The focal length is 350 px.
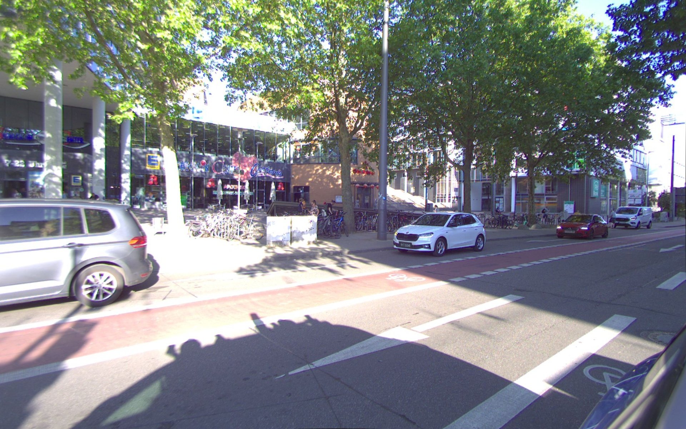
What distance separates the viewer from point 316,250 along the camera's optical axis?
37.9ft

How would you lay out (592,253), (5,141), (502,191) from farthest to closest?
1. (502,191)
2. (5,141)
3. (592,253)

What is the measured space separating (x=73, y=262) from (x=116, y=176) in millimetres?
34907

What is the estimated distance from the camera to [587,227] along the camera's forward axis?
19779 millimetres

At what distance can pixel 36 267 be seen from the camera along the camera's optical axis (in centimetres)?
503

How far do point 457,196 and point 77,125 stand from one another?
2478 inches

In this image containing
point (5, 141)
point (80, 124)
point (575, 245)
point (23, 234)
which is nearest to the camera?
point (23, 234)

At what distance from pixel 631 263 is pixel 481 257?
3.96 m

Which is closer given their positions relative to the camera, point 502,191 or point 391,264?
point 391,264

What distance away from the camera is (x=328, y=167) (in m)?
45.4

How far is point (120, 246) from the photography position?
18.9 ft

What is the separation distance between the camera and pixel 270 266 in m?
9.23

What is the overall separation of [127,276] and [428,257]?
823 cm

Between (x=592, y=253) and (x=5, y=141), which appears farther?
(x=5, y=141)

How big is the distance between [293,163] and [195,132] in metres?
13.6

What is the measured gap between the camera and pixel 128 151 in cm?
3482

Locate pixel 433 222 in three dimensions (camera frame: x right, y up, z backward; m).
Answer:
(3.66, -0.43, -13.57)

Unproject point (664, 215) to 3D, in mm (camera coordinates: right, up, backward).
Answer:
(43694, -597, -47508)

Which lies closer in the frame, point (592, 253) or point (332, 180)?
point (592, 253)

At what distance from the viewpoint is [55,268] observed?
516cm

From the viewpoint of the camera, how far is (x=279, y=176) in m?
46.0

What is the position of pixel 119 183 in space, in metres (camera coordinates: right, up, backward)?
(-21.27, 2.55, -34.48)

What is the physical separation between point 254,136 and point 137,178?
1754 cm
